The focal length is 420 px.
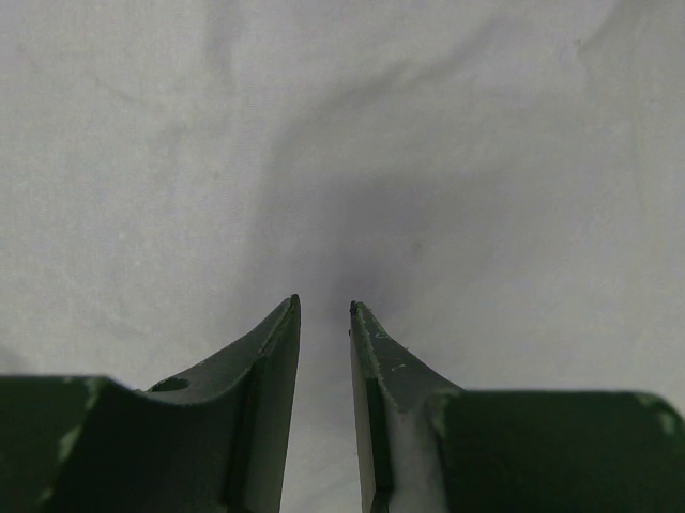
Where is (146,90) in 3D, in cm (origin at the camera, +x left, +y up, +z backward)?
(8.2, 7.1, -17.4)

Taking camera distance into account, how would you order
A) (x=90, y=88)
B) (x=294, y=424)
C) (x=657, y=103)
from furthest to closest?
(x=657, y=103) > (x=294, y=424) > (x=90, y=88)

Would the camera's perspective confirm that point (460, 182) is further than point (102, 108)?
Yes

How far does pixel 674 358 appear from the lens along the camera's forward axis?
26.8 centimetres

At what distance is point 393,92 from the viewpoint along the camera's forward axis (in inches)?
7.84

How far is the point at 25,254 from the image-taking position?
17.2 centimetres

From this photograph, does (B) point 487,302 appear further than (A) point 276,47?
Yes

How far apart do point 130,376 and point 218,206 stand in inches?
3.43

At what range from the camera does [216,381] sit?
0.078 metres

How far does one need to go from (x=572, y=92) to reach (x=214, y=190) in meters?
0.193

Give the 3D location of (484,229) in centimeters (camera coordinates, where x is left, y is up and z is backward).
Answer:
(-7.6, 1.6, -22.1)

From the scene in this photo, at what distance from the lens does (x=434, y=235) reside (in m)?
0.215

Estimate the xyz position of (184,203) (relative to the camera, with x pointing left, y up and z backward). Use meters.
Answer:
(0.069, 0.025, -0.184)

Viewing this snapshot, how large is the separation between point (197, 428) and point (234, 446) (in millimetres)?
19

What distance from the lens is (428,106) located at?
0.671 feet

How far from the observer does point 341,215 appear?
0.202m

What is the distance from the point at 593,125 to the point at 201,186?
0.688ft

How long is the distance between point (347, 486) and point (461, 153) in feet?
0.610

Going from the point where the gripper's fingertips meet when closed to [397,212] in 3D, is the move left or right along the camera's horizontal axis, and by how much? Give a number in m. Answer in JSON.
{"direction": "right", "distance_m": 0.034}

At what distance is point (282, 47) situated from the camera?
18.4cm

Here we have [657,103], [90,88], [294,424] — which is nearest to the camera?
[90,88]

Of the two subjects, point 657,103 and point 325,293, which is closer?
point 325,293

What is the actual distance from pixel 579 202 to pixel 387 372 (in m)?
0.201

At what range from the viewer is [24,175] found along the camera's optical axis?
0.168 metres

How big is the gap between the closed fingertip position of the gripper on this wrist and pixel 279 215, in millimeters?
63

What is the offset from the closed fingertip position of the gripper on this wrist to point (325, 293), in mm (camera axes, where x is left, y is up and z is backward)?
(1, 1, -56)

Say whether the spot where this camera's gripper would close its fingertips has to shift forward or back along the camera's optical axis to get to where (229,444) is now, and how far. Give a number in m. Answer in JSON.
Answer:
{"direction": "back", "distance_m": 0.088}
